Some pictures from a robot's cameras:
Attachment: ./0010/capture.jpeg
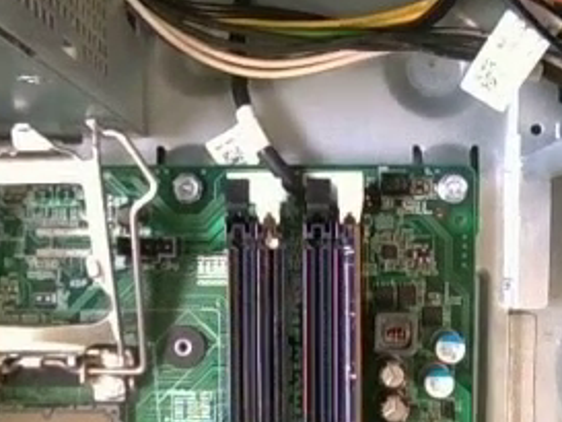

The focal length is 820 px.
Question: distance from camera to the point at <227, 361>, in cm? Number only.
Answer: 22

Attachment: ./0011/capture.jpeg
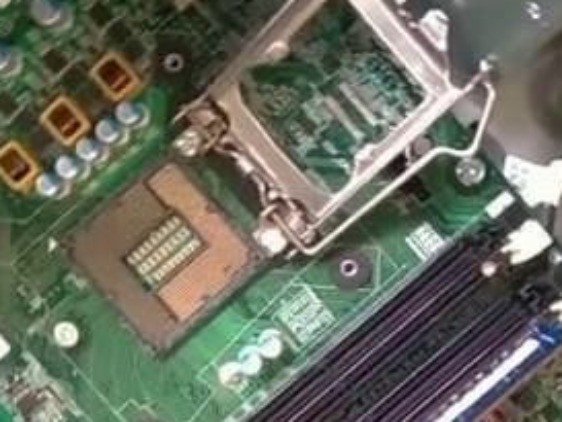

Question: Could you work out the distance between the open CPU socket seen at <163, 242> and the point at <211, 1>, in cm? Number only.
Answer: 7

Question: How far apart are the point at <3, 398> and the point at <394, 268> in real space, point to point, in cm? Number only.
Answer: 12

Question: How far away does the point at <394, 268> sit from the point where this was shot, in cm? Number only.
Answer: 23

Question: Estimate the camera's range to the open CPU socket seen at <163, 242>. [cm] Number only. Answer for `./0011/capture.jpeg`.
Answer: 23

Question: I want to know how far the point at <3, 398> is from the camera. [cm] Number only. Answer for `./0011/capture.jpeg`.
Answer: 23

